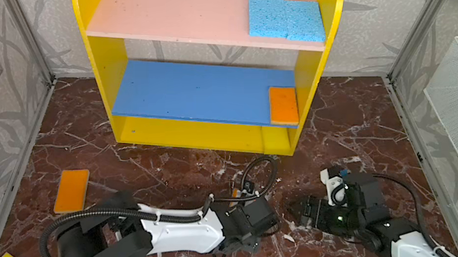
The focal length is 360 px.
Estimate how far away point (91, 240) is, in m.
0.49
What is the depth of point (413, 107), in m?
1.19
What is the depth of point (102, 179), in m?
0.99
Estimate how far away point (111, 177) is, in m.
1.00
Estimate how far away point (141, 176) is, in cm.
100.0
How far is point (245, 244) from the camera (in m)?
0.79
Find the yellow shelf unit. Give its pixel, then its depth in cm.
(234, 67), 123.6 cm
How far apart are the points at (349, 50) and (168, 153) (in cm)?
69.0
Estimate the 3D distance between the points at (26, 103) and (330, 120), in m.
0.96
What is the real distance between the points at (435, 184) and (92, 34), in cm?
99.0
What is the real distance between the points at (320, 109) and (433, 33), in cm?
39.7
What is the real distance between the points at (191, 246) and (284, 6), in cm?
52.6
